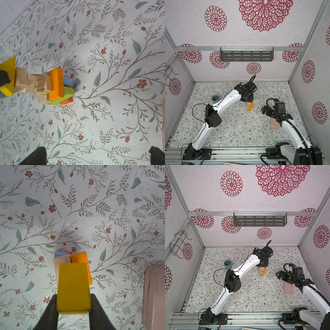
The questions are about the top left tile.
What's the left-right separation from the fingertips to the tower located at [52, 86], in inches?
Around 4 inches to the left.

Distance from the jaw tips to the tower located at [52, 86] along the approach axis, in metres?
0.13 metres or so.

